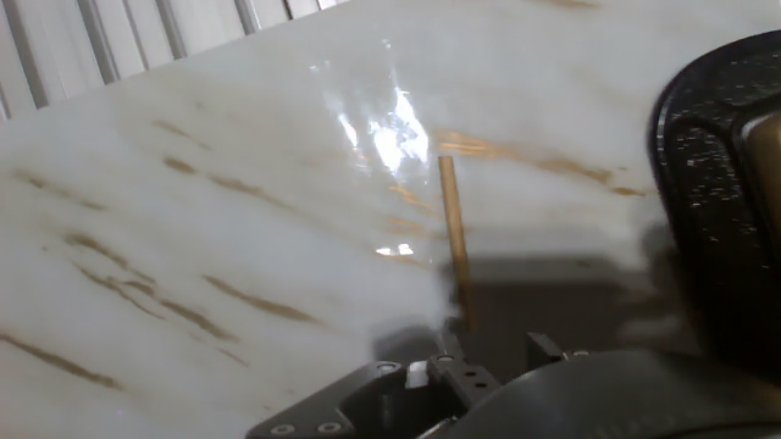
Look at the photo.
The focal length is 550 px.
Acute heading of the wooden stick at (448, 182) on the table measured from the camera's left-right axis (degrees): 82
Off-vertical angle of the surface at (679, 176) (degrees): 87
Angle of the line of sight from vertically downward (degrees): 4
